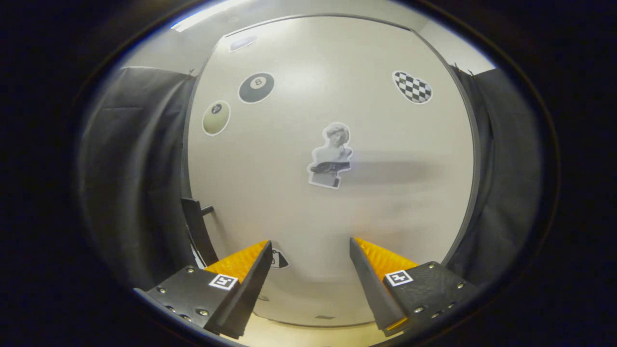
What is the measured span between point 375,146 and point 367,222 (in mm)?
69

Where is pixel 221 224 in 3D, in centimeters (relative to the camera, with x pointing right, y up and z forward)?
(-9.1, -5.1, 13.5)

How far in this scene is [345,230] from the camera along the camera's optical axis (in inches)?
4.74

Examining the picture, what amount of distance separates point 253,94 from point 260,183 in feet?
0.302

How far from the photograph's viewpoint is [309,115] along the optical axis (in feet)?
0.368

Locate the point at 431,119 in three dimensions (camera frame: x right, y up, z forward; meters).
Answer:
(0.105, 0.061, 0.099)

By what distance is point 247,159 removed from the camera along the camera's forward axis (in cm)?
12.3

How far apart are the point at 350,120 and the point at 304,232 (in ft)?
0.357

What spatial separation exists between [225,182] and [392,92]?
0.563 feet

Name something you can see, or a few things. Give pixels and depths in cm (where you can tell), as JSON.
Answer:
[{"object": "dark handle", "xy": [197, 231]}, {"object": "cabinet door", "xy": [376, 212], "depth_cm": 11.5}, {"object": "pale ball sticker", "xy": [216, 117]}, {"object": "checkered sticker", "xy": [412, 87]}, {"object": "bust sticker", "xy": [331, 153]}, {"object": "black eight-ball sticker", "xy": [257, 87], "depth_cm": 11.4}]

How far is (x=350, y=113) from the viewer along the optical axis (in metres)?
0.108

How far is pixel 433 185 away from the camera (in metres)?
0.106

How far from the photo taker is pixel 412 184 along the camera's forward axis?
0.109 m

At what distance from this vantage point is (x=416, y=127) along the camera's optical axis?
4.04 inches

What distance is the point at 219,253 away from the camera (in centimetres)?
14.1
